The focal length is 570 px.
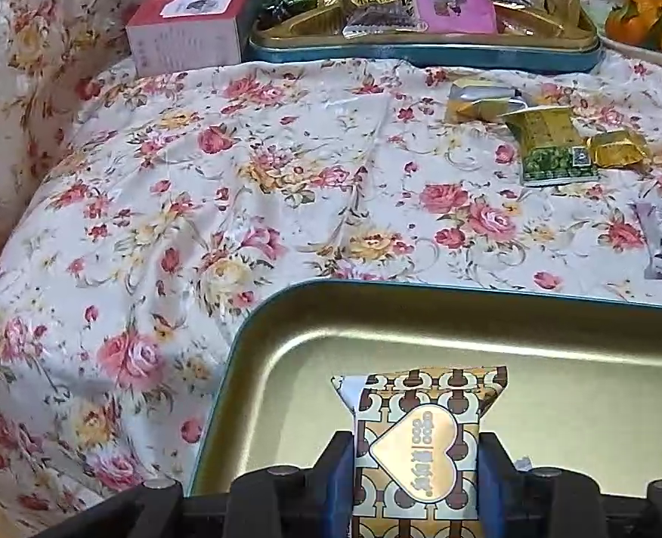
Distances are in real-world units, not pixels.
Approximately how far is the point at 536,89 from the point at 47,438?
41.4 cm

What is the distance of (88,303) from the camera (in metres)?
0.30

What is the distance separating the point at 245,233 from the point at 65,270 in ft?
0.38

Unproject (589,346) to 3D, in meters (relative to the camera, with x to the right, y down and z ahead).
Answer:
(0.122, 0.036, 0.245)

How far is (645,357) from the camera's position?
240 mm

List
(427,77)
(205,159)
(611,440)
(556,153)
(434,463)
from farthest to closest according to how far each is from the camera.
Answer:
1. (427,77)
2. (205,159)
3. (556,153)
4. (611,440)
5. (434,463)

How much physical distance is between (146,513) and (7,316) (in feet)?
0.87

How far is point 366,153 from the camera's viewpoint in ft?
1.20

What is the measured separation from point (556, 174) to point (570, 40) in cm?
16.9

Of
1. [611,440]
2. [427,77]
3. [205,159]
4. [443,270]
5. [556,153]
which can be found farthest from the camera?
[427,77]

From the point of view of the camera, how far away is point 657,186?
320mm

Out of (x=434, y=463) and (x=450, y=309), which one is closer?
(x=434, y=463)

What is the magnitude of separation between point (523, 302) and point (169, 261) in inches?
7.34

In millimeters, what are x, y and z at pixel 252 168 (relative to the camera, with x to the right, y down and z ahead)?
(-51, -64, 352)

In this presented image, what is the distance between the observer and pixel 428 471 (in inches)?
5.24

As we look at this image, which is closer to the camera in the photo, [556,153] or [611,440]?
[611,440]

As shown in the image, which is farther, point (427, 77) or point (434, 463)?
point (427, 77)

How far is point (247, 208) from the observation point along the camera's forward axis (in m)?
0.32

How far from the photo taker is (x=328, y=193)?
340mm

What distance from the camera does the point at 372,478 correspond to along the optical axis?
135 mm

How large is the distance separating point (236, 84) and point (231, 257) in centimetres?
21.4

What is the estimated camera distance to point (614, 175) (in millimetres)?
335

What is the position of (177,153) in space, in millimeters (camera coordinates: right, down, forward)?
(-108, -80, 377)
